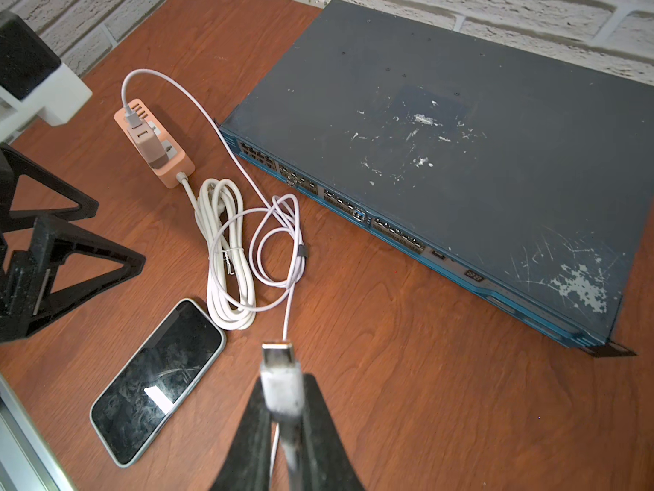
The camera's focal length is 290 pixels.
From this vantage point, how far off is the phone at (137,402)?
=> 0.302 meters
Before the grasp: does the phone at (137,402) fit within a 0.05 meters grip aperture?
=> no
